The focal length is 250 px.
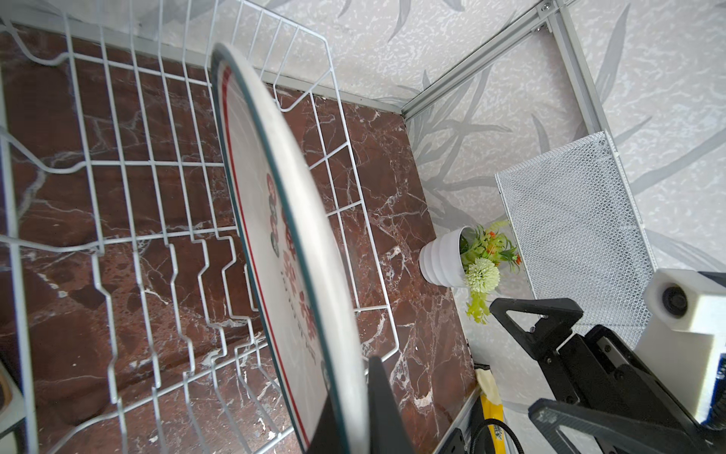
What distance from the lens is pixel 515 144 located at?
1.993 ft

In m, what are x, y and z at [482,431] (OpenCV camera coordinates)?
(0.276, 0.442, 0.583)

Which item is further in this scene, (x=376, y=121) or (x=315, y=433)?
(x=376, y=121)

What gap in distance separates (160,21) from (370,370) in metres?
0.469

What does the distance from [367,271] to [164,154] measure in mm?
359

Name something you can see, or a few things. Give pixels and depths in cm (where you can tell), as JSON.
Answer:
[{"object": "rack wires", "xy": [137, 164]}, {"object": "potted plant", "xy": [443, 255], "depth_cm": 55.3}]

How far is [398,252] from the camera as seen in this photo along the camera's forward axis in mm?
576

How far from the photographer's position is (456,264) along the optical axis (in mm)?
523

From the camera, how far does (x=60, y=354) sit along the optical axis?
23.0 centimetres

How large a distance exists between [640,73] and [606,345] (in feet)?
1.689

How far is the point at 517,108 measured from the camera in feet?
1.947

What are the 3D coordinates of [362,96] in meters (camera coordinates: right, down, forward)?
(0.000, -0.308, 0.651)

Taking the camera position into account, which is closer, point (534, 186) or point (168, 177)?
point (168, 177)

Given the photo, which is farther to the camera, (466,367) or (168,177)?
(466,367)

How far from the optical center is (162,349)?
0.907 ft

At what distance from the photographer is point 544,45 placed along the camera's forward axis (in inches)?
21.30

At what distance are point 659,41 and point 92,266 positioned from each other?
0.872 metres

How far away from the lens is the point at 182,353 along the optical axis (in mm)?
287
